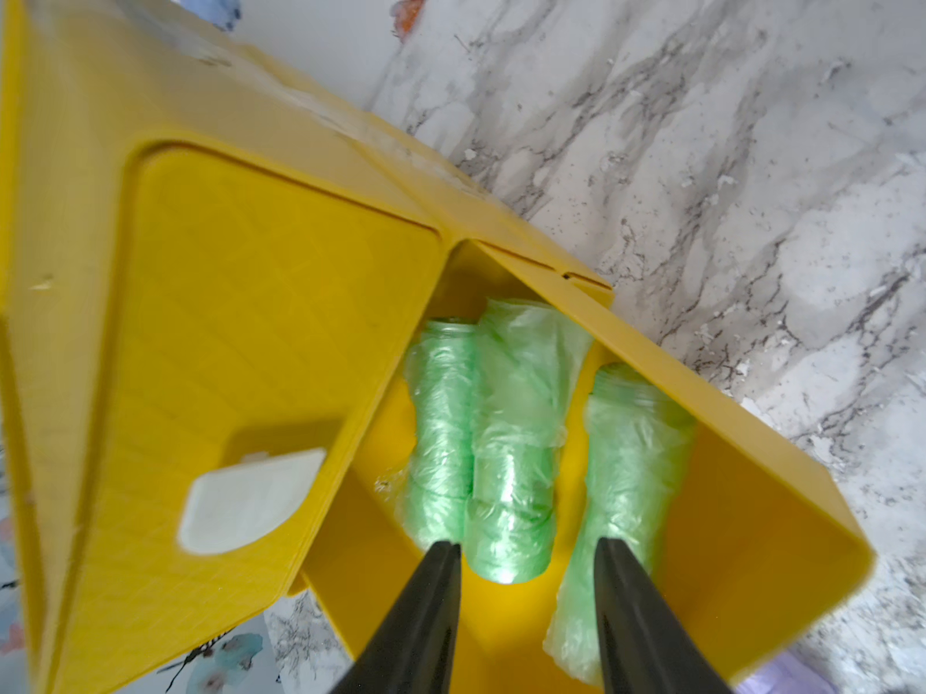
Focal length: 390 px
To reach the purple roll seen at [782, 671], the green roll seen at [639, 427] would have to move horizontally in the image, toward the right.
In image terms, the vertical direction the green roll seen at [639, 427] must move to reach the purple roll seen at [782, 671] is down.
